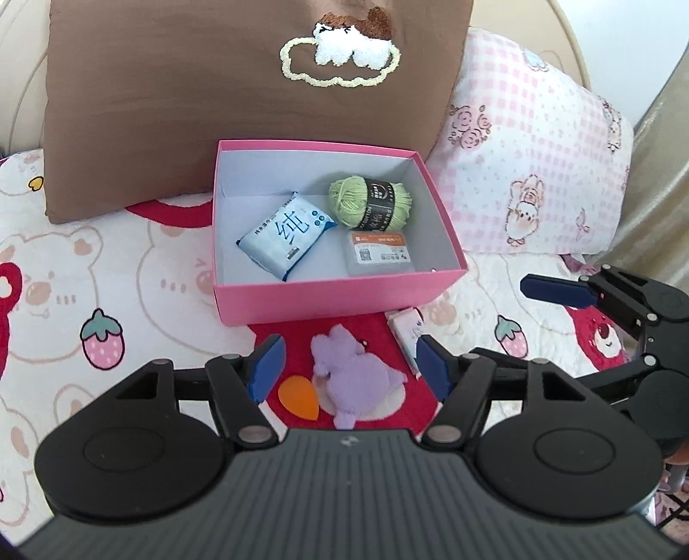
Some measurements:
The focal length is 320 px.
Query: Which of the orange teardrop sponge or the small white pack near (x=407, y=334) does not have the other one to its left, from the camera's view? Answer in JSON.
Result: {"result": "the orange teardrop sponge"}
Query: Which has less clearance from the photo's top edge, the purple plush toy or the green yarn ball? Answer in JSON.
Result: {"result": "the green yarn ball"}
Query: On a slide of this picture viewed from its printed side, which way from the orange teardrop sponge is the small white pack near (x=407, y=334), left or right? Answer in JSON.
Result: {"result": "right"}
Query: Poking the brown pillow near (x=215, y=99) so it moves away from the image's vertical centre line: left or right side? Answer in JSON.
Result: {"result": "right"}
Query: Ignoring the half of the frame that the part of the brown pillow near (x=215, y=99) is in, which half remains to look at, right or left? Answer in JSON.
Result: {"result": "right"}
